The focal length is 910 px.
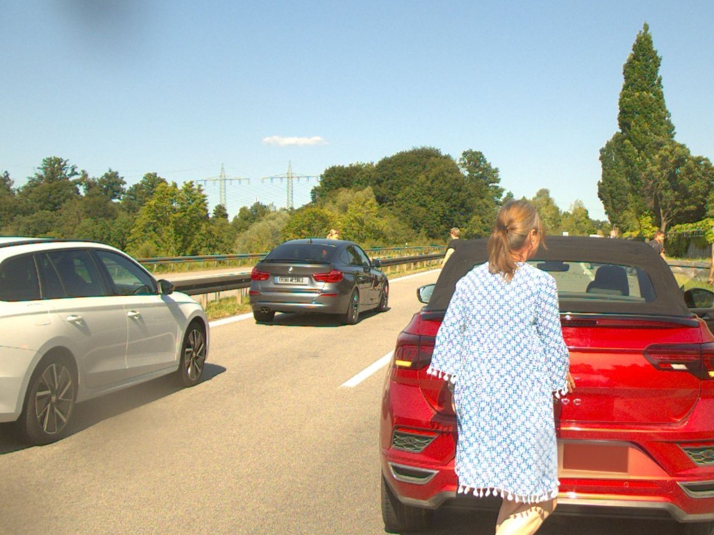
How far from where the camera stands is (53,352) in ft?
22.7

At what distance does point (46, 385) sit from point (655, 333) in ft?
15.4

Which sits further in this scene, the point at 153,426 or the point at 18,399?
the point at 153,426

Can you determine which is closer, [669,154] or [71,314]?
[71,314]

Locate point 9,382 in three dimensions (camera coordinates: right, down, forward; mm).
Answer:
(-2336, 733, 6358)

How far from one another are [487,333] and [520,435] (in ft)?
1.32

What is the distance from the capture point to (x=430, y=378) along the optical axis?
409cm

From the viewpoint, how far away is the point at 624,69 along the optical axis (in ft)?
196

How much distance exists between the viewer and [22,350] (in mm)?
6516

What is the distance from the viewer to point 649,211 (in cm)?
5953

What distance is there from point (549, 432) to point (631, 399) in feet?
2.22

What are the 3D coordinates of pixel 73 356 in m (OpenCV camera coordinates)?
(-2.19, 0.66, 7.26)

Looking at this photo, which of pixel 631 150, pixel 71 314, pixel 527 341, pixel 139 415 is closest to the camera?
pixel 527 341

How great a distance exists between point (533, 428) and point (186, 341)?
6.15m

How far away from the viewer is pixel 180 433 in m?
7.25

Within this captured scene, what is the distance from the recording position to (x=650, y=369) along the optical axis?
13.1ft

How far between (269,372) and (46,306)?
151 inches

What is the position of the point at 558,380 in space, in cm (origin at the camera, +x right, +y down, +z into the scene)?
(82, 44, 364)

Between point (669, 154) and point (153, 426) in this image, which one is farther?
point (669, 154)

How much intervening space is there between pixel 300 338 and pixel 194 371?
4.62 m

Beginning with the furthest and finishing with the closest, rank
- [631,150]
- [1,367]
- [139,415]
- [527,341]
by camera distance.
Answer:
[631,150] → [139,415] → [1,367] → [527,341]

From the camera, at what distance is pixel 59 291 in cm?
716

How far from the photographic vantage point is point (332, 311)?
51.4ft
